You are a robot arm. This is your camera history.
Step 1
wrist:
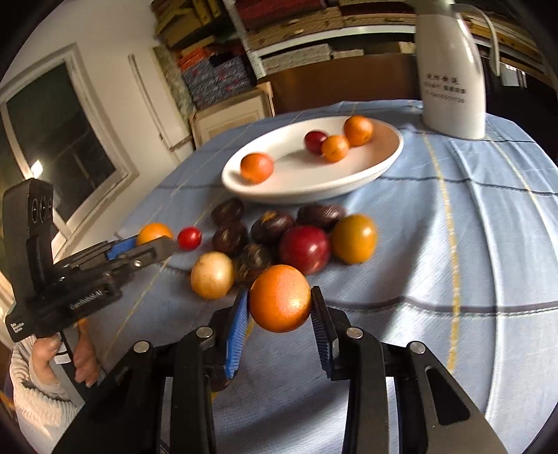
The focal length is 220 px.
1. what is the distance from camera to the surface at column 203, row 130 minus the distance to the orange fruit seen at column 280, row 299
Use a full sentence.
The distance from the camera to the surface at column 203, row 130 minus the distance to the orange fruit seen at column 280, row 299 comes out to 1.189 metres.
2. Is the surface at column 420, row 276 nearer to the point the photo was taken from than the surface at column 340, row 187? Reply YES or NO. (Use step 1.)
YES
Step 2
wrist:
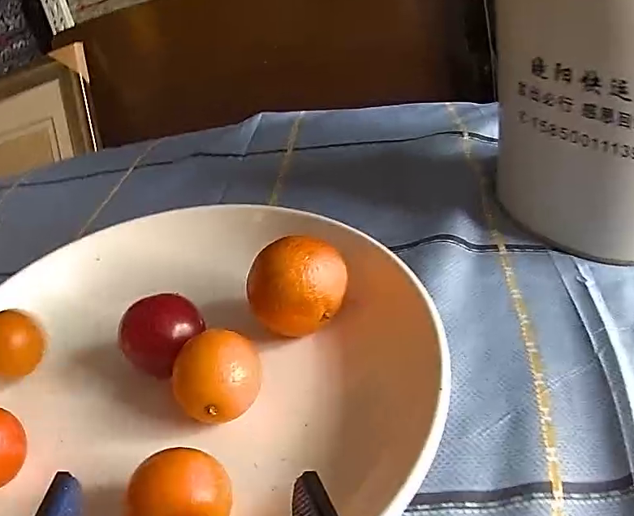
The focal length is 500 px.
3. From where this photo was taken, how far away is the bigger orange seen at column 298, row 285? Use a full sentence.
From where the picture was taken, the bigger orange seen at column 298, row 285 is about 0.215 metres away.
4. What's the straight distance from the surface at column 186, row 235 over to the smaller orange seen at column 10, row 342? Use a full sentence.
The real-world distance between the surface at column 186, row 235 and the smaller orange seen at column 10, row 342 is approximately 0.124 metres.
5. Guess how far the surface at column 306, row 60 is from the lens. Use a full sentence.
The surface at column 306, row 60 has a depth from the camera of 1.006 metres.
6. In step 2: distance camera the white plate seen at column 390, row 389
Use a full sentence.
The white plate seen at column 390, row 389 appears at a camera distance of 0.190 metres.
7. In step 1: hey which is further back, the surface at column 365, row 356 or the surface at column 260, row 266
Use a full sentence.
Of the surface at column 365, row 356 and the surface at column 260, row 266, the camera is farther from the surface at column 260, row 266.
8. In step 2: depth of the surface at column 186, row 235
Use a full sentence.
Measured from the camera, the surface at column 186, row 235 is 0.296 metres away.
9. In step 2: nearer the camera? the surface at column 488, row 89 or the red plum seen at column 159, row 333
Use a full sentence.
Measured from the camera, the closer of the surface at column 488, row 89 and the red plum seen at column 159, row 333 is the red plum seen at column 159, row 333.
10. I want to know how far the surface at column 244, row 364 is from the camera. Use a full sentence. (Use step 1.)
The surface at column 244, row 364 has a depth from the camera of 0.134 metres.
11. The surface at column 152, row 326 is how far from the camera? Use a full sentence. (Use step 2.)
The estimated depth of the surface at column 152, row 326 from the camera is 0.205 metres.
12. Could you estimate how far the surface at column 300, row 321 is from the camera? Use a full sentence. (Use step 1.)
The surface at column 300, row 321 appears at a camera distance of 0.100 metres.
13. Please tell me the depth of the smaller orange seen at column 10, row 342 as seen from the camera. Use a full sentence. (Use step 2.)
The estimated depth of the smaller orange seen at column 10, row 342 from the camera is 0.210 metres.
